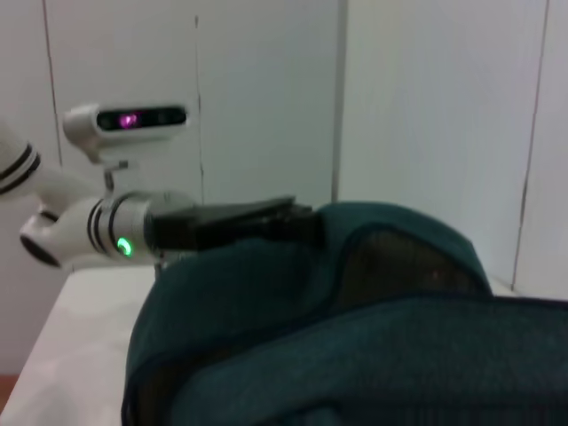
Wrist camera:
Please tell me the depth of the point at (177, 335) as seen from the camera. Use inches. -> I'd say 8.8 in.
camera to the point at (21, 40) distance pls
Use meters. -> I'd estimate 1.277 m.
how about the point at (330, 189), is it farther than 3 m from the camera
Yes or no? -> No.
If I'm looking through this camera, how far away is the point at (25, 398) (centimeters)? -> Its depth is about 49.5 cm.
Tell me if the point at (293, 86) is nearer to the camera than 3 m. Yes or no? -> Yes.
